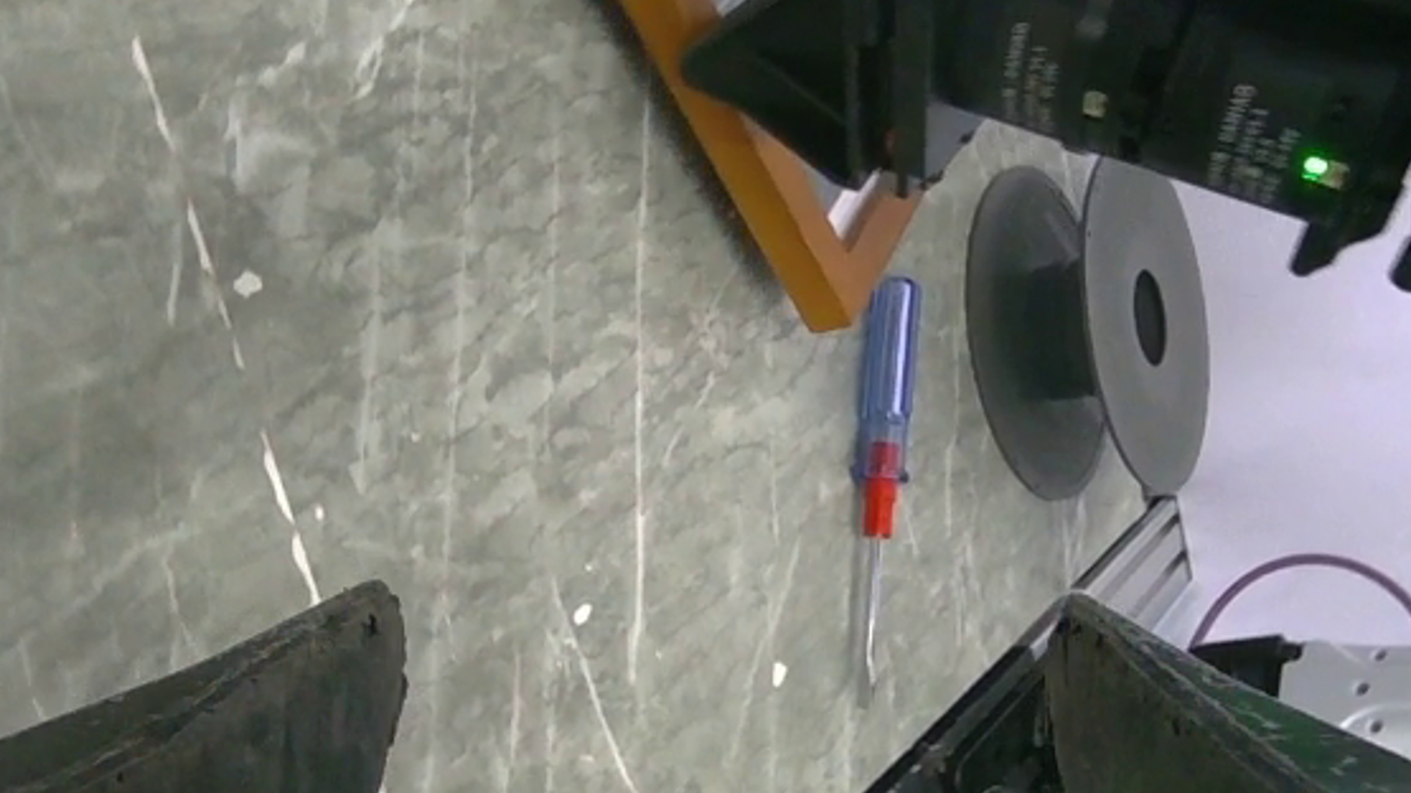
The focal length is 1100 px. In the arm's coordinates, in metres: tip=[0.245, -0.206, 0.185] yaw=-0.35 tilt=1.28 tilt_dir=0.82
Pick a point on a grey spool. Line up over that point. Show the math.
Grey spool: pixel (1089, 331)
Spot straight below the gripper: (154, 636)
Offset right in the image ≈ 0.387 m
Offset up in the image ≈ 0.166 m
Image right, in the arm's axes = (cos(yaw), sin(yaw)) = (cos(-0.35), sin(-0.35)) = (0.939, -0.343)
Image up, in the arm's axes = (-sin(yaw), cos(yaw)) = (0.343, 0.939)
Move = offset right × image right + offset up × image up = 0.387 × (0.939, -0.343) + 0.166 × (0.343, 0.939) = (0.420, 0.023) m
Goal = tip + move = (0.245, -0.206) + (0.420, 0.023) = (0.665, -0.183) m
Length of the move = √(0.420² + 0.023²) = 0.421 m
Lined up before the move (within 0.02 m)? 0.421 ≥ 0.02, so no
